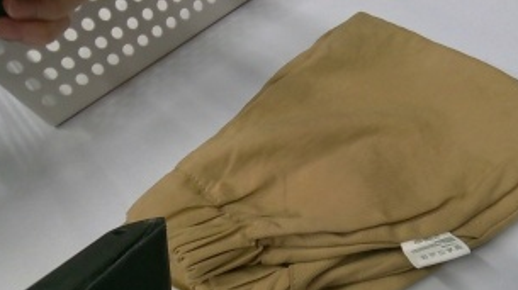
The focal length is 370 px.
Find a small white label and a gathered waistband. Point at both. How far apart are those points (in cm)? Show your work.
Small white label: at (435, 248), depth: about 16.5 cm
Gathered waistband: at (225, 278), depth: about 17.2 cm
Offset in the image plane: about 9.7 cm
Depth offset = 17.2 - 16.5 = 0.7 cm
Distance = sqrt(offset in the image plane^2 + depth offset^2) = sqrt(9.7^2 + 0.7^2) = 9.7 cm
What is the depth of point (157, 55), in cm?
33.0
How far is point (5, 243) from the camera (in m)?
0.25
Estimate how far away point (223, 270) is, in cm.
16.7
